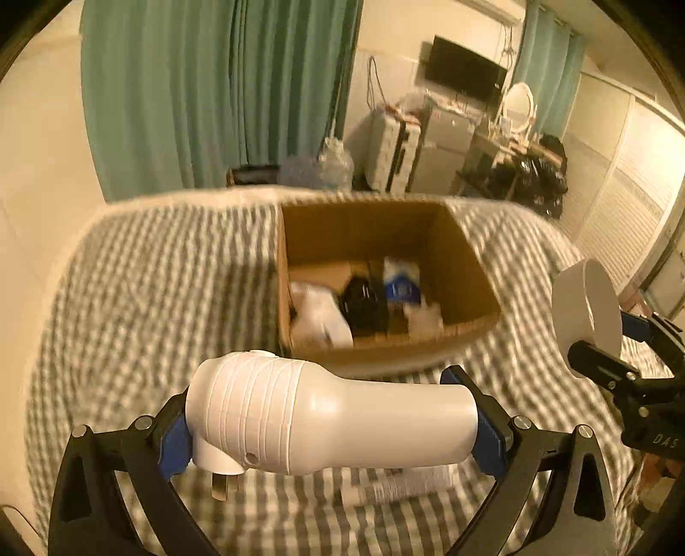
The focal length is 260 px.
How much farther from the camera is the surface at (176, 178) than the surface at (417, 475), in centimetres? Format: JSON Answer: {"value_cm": 85.2}
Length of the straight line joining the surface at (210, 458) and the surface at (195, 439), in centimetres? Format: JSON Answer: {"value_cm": 0.9}
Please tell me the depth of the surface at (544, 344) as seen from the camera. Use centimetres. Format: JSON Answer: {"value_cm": 27.2}
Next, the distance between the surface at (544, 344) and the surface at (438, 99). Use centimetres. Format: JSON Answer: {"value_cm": 204.4}
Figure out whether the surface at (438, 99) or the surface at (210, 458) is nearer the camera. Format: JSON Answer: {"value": "surface at (210, 458)"}
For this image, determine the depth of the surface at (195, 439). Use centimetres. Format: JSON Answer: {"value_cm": 7.0}
